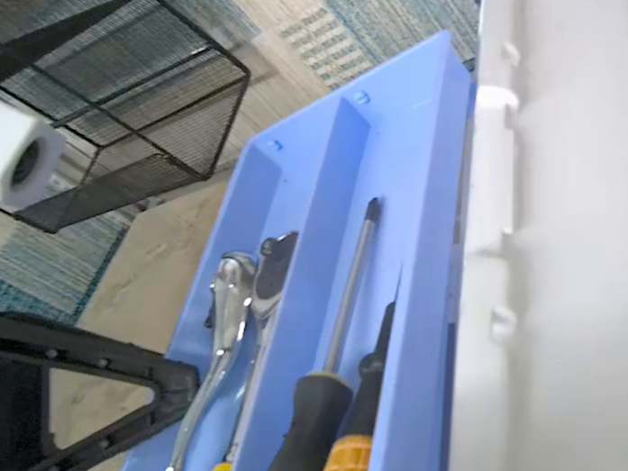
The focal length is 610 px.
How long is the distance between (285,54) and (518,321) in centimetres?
55.5

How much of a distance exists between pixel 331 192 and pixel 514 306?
0.140 metres

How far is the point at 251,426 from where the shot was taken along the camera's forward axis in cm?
19.8

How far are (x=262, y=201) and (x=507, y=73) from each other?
166mm

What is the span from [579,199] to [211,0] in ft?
1.811

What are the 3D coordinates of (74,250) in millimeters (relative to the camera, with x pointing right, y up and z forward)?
(-305, -16, 950)

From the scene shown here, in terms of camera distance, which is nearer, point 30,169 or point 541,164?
point 541,164

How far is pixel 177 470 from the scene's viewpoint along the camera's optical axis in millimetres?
217

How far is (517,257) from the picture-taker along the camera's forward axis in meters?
0.126

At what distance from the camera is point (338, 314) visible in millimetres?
221

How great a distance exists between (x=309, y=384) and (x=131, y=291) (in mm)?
632

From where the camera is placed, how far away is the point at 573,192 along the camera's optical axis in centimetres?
13.1

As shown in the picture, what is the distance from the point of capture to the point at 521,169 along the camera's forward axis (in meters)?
0.137

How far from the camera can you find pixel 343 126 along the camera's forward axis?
10.60 inches

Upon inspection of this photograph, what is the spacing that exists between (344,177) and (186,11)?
448mm

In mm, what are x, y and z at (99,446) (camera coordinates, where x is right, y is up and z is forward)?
(-67, -65, 235)

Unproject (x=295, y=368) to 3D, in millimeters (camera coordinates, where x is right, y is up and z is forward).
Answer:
(-4, -40, 210)

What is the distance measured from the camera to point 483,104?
0.147m

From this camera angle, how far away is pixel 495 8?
166 millimetres
